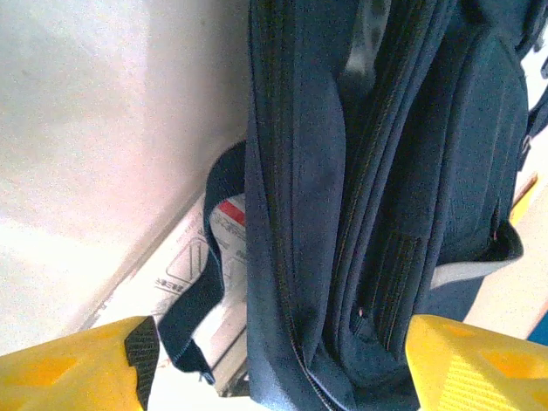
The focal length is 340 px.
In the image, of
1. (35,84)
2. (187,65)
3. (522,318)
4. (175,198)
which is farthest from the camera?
(522,318)

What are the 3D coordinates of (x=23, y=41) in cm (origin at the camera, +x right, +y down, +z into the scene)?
(-7.7, -5.0, 10.4)

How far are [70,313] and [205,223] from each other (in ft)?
0.24

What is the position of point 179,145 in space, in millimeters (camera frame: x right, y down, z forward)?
(-42, -27, 153)

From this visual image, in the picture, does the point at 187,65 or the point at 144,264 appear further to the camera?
the point at 144,264

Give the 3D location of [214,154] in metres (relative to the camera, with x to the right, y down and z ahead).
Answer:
(-0.029, -0.025, 0.166)

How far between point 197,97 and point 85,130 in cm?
4.7

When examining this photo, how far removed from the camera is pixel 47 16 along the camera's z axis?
0.10 meters

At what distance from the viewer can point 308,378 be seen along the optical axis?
0.14 m

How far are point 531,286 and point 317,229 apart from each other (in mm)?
819

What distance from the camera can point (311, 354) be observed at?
137mm

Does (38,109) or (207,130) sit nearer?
(38,109)

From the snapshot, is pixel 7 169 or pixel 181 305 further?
pixel 181 305

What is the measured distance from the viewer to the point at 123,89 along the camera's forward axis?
0.13m

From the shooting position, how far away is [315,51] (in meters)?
0.11

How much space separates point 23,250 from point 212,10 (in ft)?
0.39

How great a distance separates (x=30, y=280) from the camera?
14.0 centimetres

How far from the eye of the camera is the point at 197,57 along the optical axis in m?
0.14

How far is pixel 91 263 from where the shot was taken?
0.501ft

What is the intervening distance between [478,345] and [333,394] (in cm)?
9.4

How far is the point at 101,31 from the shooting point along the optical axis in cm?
11.5

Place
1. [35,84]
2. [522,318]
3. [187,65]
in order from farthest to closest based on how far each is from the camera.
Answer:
[522,318]
[187,65]
[35,84]

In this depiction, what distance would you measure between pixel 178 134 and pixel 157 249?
5.6 centimetres
